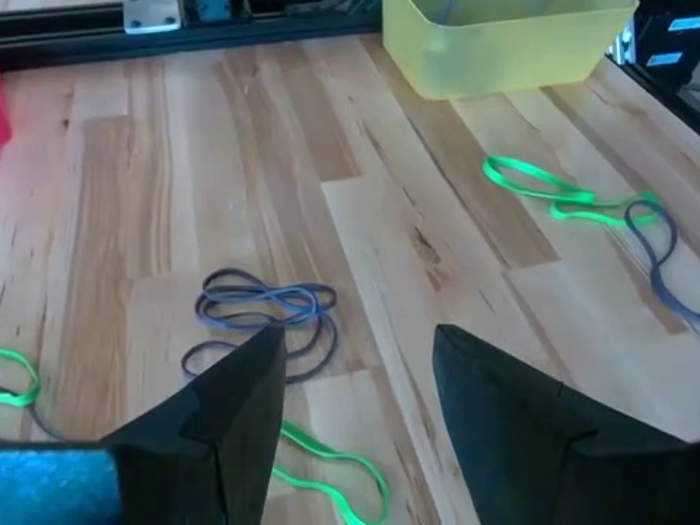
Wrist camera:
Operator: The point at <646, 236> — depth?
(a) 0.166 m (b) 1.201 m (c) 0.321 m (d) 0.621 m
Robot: (c) 0.321 m
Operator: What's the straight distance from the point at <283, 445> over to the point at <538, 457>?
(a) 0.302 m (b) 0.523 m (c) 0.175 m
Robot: (c) 0.175 m
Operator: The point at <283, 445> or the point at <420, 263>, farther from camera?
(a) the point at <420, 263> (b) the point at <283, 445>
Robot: (a) the point at <420, 263>
